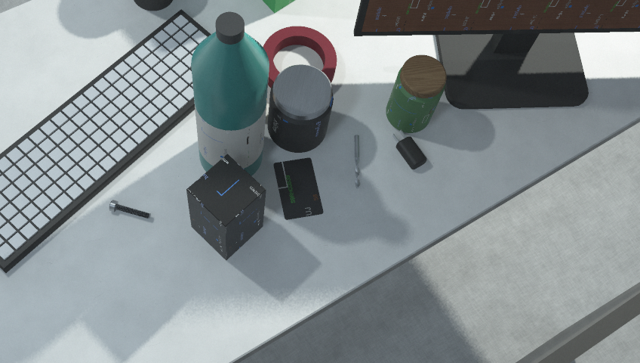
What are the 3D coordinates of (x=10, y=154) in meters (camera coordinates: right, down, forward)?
(-0.411, -0.036, 1.069)

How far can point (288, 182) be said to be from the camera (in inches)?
43.69

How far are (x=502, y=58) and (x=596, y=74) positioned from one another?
151mm

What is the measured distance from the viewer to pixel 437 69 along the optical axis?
1073mm

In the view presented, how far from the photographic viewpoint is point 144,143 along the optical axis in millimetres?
1098

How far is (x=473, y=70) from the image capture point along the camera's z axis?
1.203 metres

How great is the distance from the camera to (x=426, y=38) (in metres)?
1.229

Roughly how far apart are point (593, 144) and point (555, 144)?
59mm

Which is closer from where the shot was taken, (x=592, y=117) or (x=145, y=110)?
(x=145, y=110)

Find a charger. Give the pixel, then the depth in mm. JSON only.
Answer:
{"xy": [410, 151], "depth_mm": 1127}

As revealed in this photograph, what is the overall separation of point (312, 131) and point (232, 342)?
293 millimetres

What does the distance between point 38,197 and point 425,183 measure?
52.1 centimetres

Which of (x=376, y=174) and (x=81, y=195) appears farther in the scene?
(x=376, y=174)

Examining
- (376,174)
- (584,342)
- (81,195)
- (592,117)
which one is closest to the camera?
(584,342)

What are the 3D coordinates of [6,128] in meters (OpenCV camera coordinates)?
(-0.430, -0.073, 1.102)

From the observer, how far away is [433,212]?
111.3 centimetres

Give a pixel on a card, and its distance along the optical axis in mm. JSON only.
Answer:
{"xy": [298, 188], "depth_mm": 1107}

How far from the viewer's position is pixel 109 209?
1060 mm

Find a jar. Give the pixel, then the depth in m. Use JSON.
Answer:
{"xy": [416, 93], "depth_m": 1.060}

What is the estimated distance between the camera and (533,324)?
2.012 metres
